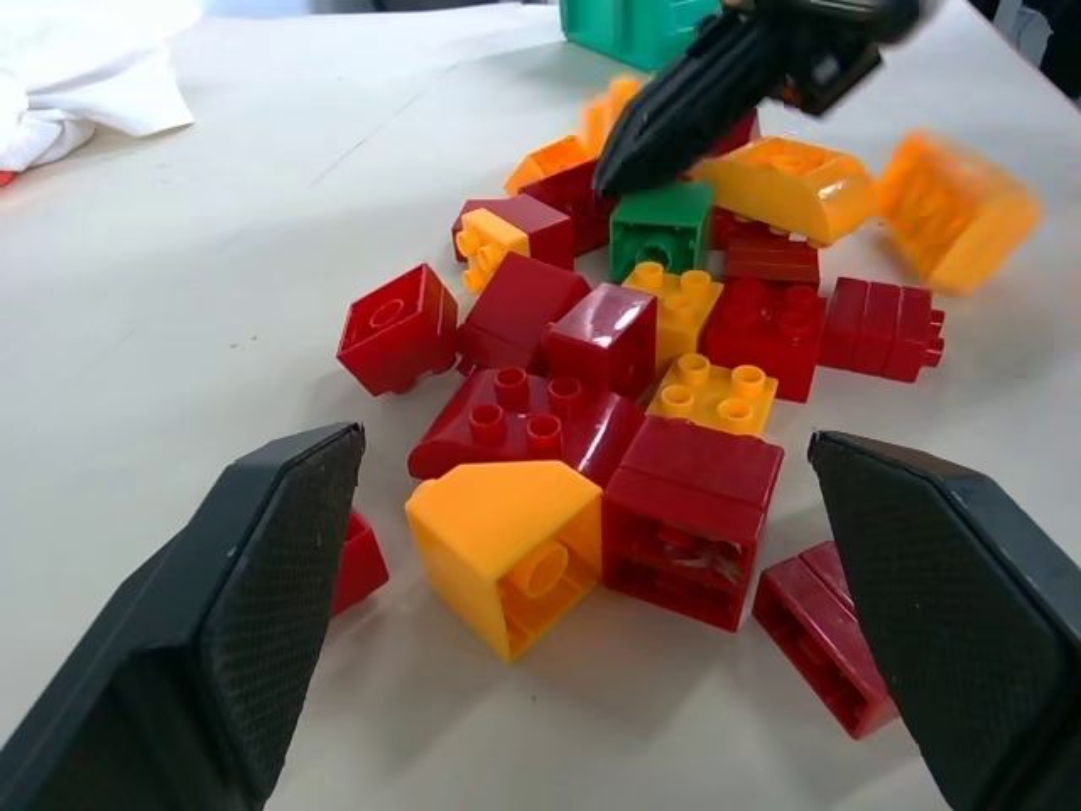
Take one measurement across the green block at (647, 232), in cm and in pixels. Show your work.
Real size ≈ 3.3 cm
Edges: (611, 235), (705, 229)
Size in the image = √((705 - 611)² + (235 - 229)²) = 94 px
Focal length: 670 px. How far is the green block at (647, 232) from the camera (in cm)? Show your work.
Depth = focal length × real size / size in the image = 670 × 3.3 / 94 = 23.5 cm
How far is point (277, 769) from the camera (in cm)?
7.1
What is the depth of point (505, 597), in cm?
12.7
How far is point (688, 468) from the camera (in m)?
0.140
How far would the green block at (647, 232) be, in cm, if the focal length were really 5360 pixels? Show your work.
Depth = focal length × real size / size in the image = 5360 × 3.3 / 94 = 188.2 cm
